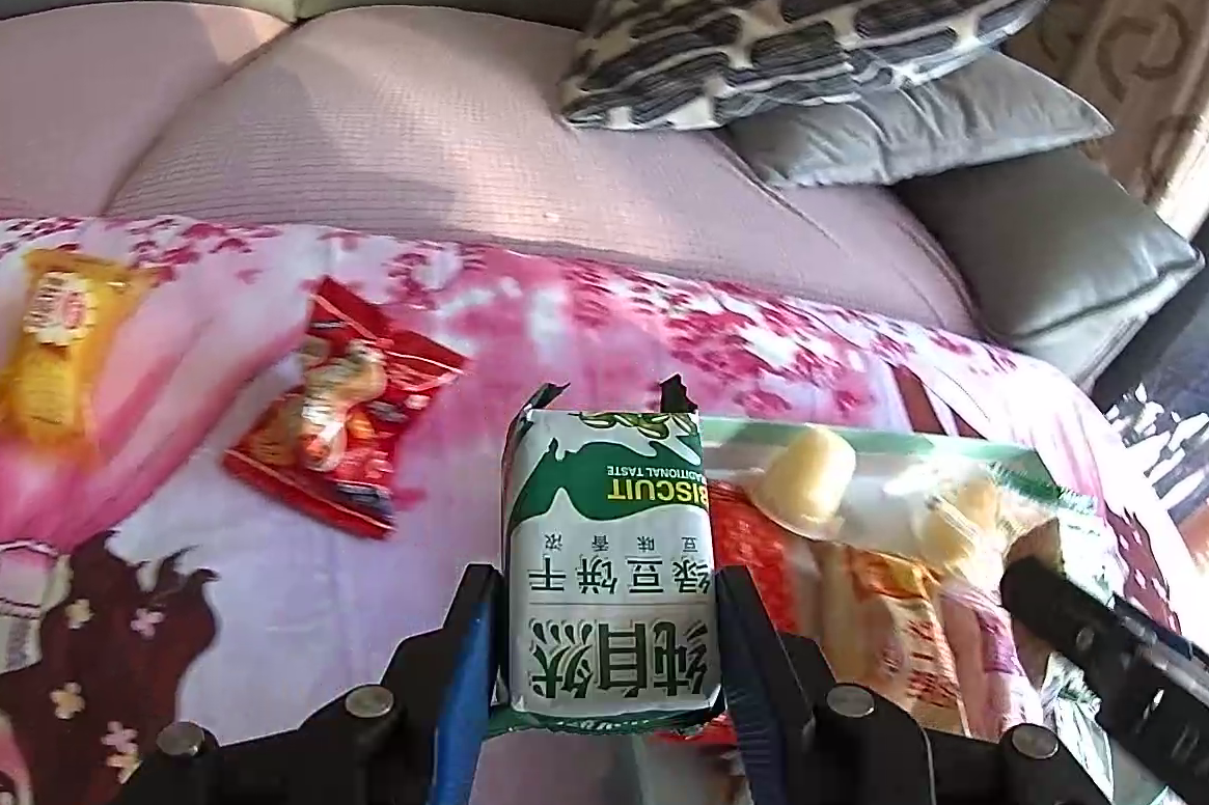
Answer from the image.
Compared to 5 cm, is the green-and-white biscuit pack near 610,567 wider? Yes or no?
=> no
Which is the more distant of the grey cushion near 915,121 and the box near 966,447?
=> the grey cushion
